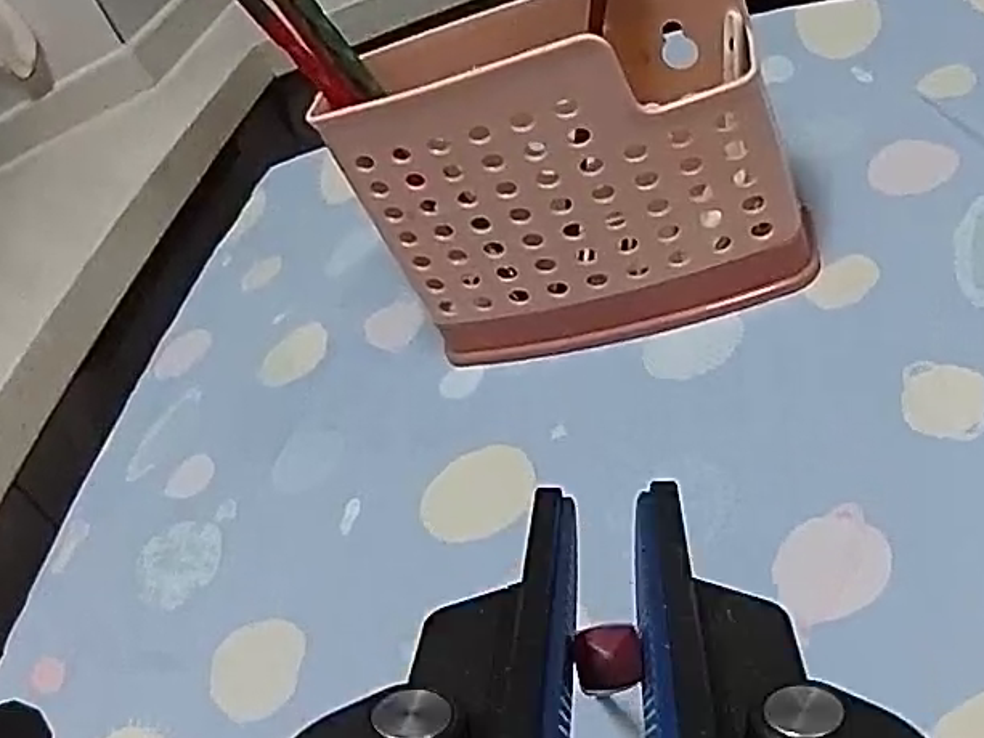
[INFO] the pink basket located at (564, 186) - width (inches): 7.0
[INFO] distance between the pink basket located at (564, 186) and the red chopstick located at (304, 55) (inches): 5.3
[INFO] the pink basket located at (564, 186) distance from lens (inches): 16.2
[INFO] the red chopstick located at (304, 55) range from camera (inches): 16.7
